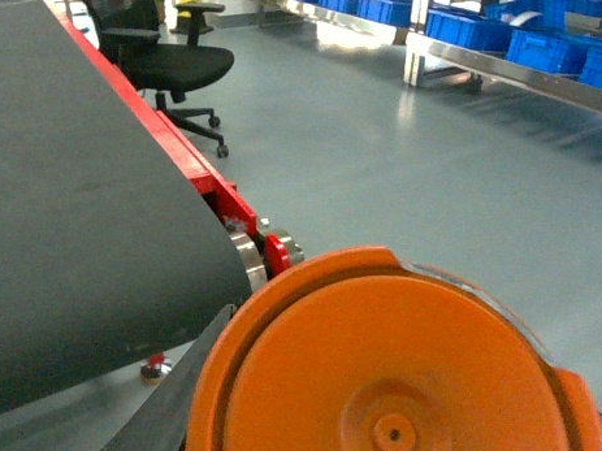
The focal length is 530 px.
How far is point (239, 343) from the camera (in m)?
0.07
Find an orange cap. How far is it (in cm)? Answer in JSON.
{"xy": [368, 378], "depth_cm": 6.6}
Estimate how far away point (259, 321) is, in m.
0.07
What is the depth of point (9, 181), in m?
0.60
